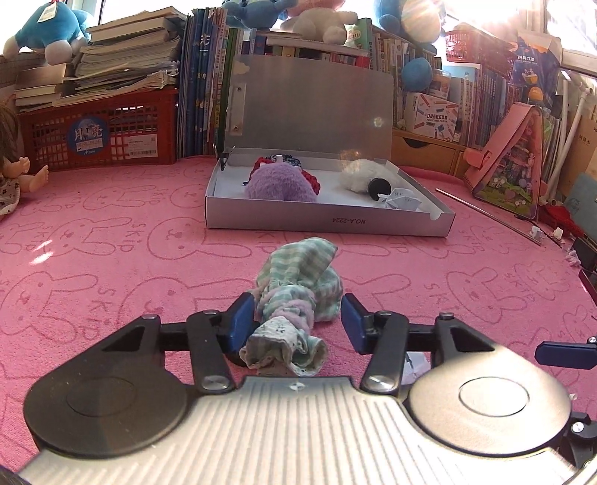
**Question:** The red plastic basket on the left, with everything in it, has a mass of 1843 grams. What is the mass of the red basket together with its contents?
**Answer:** The red basket and its contents have a mass of 1843 grams.

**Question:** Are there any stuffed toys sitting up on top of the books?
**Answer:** Yes, several plush toys are sitting on top of the books at the back.

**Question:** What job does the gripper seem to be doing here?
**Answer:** Picking up cloth items, perhaps to put in the box

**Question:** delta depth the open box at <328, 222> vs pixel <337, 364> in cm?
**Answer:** 13.1

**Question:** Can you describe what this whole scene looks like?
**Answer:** A gripper reaches over a pink surface patterned with rabbit outlines, with a bunched-up piece of fabric between its jaws. Behind it is a shallow open box holding a few soft items. Books, magazines, a red basket and plush toys line the back, with bright windows behind them.

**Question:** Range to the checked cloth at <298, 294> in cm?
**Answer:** 14.9

